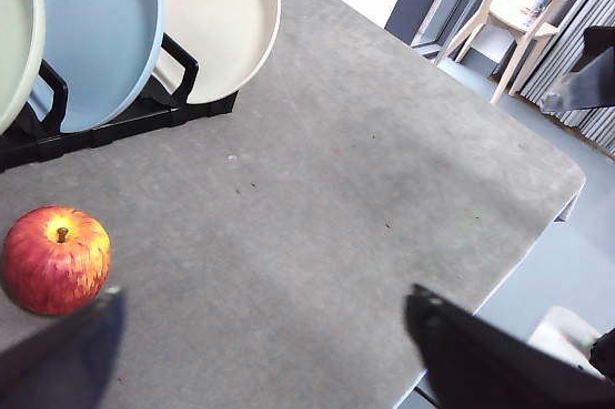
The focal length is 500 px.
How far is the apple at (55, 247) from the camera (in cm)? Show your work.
Actual span: about 8.0 cm
Edge pixels: (55, 205), (55, 315)
Span in pixels = 315 - 205 = 110 px
Distance = focal length * actual span / span in pixels = 500 * 8.0 / 110 = 36.4 cm
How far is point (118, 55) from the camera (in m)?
0.484
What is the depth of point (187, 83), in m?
0.574
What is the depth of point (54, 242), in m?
0.356
